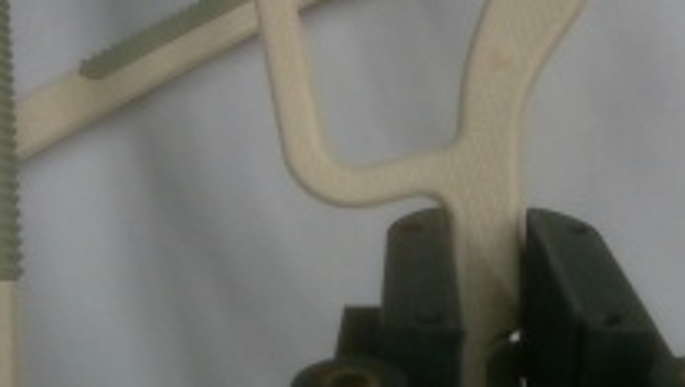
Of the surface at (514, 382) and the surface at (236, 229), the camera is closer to the surface at (514, 382).
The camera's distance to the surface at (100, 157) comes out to 17 cm.
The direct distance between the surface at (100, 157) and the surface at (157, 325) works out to 4 cm.
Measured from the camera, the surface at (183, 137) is 17 cm away.
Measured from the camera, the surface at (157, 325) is 16 cm away.
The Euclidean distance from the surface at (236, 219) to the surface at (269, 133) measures 2 cm.
